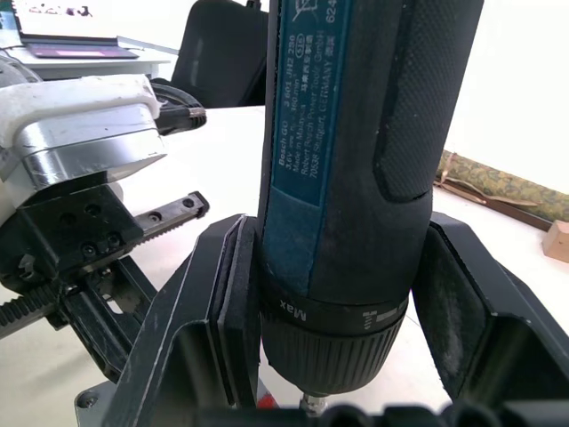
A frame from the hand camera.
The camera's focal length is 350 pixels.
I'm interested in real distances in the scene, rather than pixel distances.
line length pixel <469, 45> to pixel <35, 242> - 14 centimeters.
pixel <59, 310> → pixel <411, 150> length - 14 centimeters.
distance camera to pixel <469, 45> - 6 centimeters.
